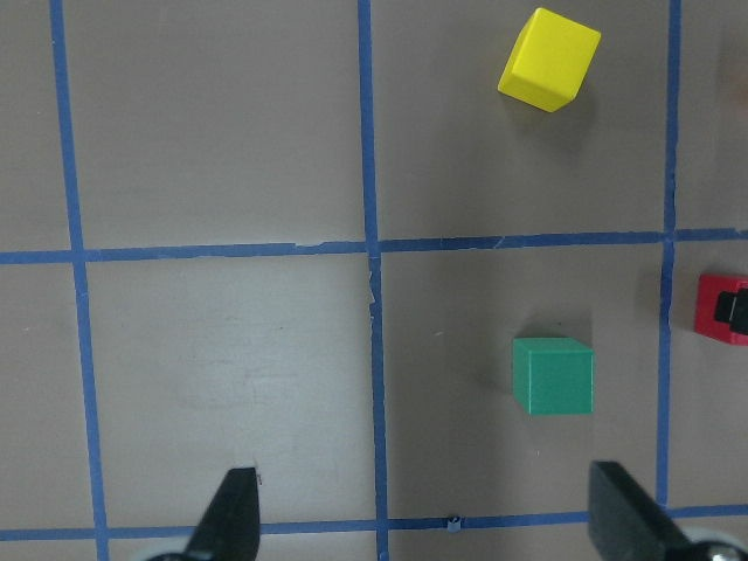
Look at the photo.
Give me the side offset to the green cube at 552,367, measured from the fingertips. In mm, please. right: 117 mm
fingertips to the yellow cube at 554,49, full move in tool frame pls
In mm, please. right: 111 mm / up: 196 mm / forward: 236 mm
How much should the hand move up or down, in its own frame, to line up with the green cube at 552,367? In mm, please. down: 31 mm
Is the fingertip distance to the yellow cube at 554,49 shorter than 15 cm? no
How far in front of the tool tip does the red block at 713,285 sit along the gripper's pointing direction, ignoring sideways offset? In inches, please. 10.7 in
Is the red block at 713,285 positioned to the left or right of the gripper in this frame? right
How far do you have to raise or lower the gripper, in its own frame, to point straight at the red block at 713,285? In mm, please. up: 26 mm
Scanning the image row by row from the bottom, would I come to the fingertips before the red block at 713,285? yes
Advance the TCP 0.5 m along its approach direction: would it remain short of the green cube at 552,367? no
